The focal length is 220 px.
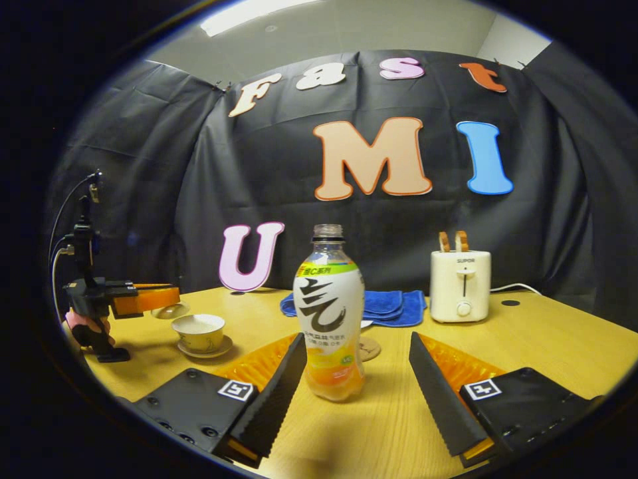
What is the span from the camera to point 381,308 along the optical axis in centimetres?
46.9

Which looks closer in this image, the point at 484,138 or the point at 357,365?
the point at 357,365

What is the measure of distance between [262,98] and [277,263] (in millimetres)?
871

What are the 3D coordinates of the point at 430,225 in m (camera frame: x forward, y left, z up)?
(0.594, -0.343, 0.051)

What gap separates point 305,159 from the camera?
28.11 inches

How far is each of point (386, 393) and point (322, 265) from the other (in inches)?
7.90

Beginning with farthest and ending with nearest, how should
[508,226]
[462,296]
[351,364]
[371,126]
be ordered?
[371,126] → [508,226] → [462,296] → [351,364]

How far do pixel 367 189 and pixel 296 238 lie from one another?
11.96 inches

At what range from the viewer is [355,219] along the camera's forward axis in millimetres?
673

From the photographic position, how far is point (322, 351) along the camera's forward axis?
0.175m

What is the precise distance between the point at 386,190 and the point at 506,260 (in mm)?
473

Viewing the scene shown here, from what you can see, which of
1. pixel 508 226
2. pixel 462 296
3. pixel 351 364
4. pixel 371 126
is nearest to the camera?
pixel 351 364

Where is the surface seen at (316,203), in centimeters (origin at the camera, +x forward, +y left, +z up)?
(71.0, 1.2, 13.5)

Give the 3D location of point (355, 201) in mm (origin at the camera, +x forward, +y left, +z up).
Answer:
(669, -116, 138)

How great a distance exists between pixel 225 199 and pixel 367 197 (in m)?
0.597

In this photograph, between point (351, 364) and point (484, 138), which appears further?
point (484, 138)

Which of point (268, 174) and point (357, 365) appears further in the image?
point (268, 174)

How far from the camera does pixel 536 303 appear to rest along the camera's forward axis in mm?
319

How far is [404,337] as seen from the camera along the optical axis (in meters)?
0.338

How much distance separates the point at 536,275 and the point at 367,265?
60.6 centimetres

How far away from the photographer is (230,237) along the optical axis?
80.5 centimetres

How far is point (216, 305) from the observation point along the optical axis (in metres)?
0.609

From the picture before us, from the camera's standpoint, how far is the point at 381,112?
24.55 inches
